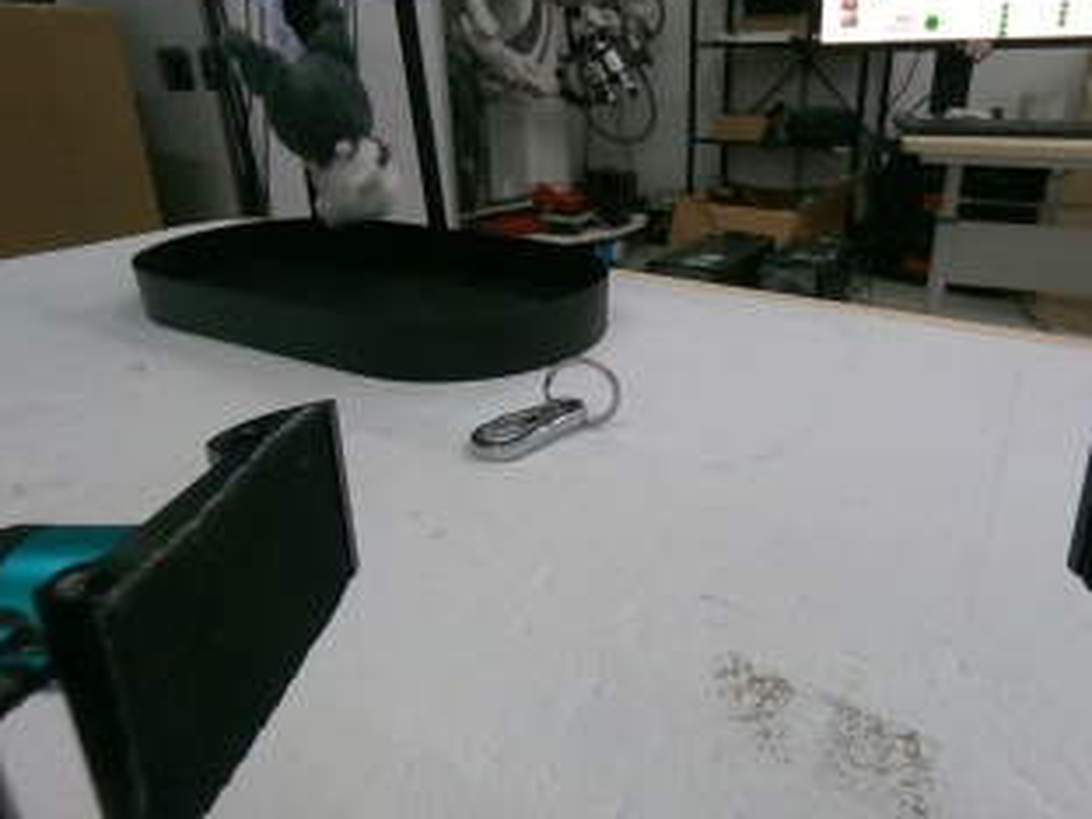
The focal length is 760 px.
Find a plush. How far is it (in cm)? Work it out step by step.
Position in the image: (313, 92)
Opposite edges: (276, 133), (368, 99)
Size in the image = √((368 - 276)² + (133 - 99)²) = 98 px
Physical size ≈ 5.9 cm
Distance = focal length × physical size / size in the image = 760 × 5.9 / 98 = 45.8 cm
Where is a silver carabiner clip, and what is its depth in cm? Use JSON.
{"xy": [519, 432], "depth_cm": 28.2}
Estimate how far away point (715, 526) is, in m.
0.236
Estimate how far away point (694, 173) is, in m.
3.329
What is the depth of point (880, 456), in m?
0.275
